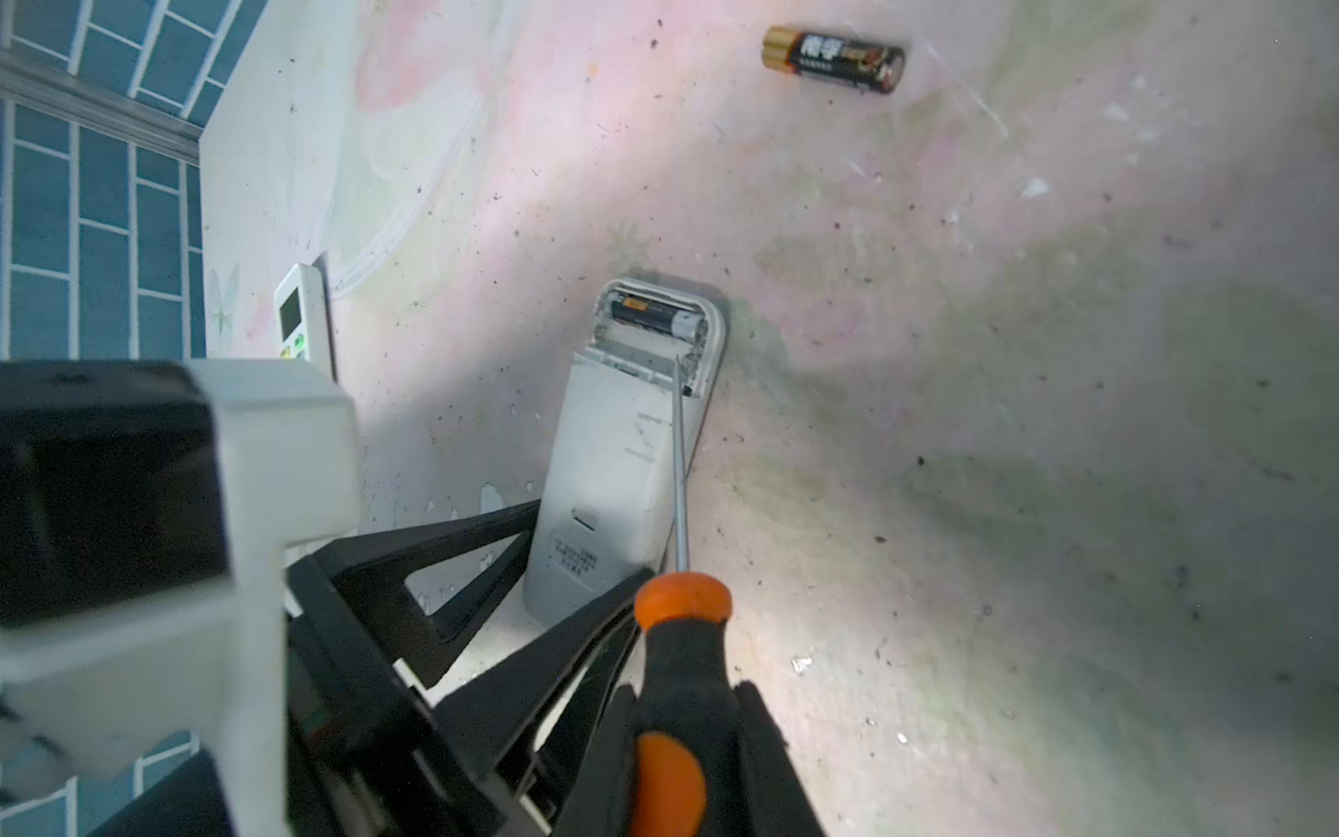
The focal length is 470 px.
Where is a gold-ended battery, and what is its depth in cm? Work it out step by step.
Pixel: (862, 65)
Edge pixels: (763, 44), (902, 72)
Apparent size = sqrt((902 - 763)^2 + (72 - 44)^2) = 142 px
Real size ≈ 4.4 cm
Distance from the camera = focal length * real size / apparent size = 470 * 4.4 / 142 = 14.6 cm
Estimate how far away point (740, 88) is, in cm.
16.3
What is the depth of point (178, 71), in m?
0.52
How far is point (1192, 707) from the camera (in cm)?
10.1
